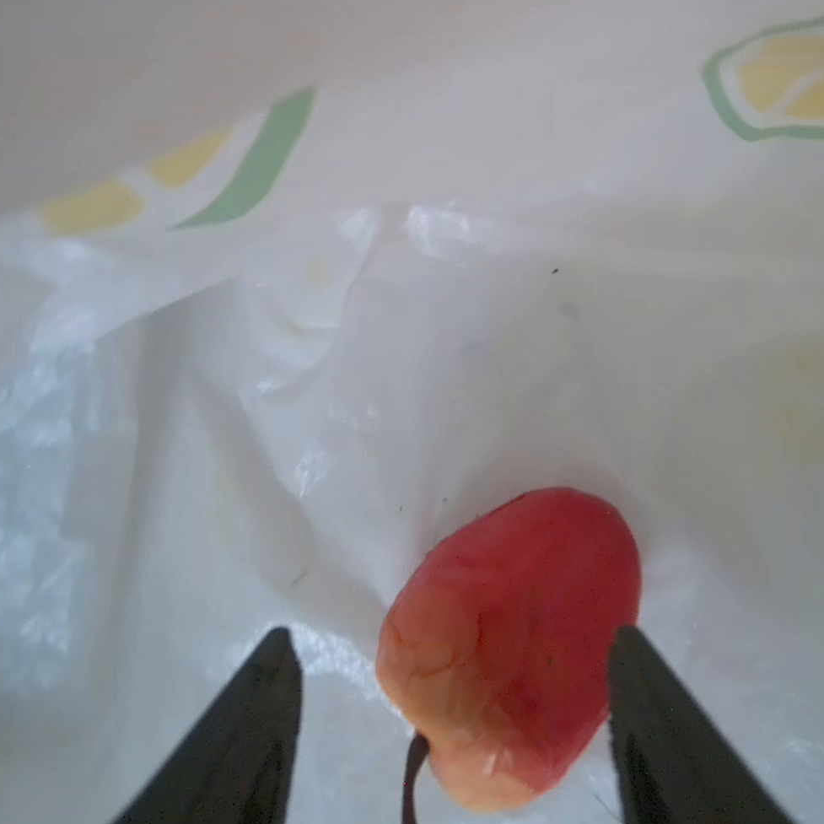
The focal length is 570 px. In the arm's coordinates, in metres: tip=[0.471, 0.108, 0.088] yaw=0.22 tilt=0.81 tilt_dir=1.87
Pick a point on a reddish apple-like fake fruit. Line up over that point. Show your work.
Reddish apple-like fake fruit: pixel (509, 649)
Where the gripper would land: (462, 625)
Gap right in the picture ≈ 0.010 m
Gap up in the picture ≈ -0.005 m
Picture right, in the arm's axes = (cos(yaw), sin(yaw)) = (cos(0.22), sin(0.22)) = (0.976, 0.218)
Picture up, in the arm's axes = (-sin(yaw), cos(yaw)) = (-0.218, 0.976)
Move = gap right * picture right + gap up * picture up = 0.010 * (0.976, 0.218) + (-0.005) * (-0.218, 0.976) = (0.011, -0.003) m
New position = tip + move = (0.471, 0.108) + (0.011, -0.003) = (0.482, 0.105) m
Length of the move = sqrt(0.011^2 + (-0.003)^2) = 0.011 m
Lined up before the move (within 0.02 m)? 0.011 < 0.02, so yes
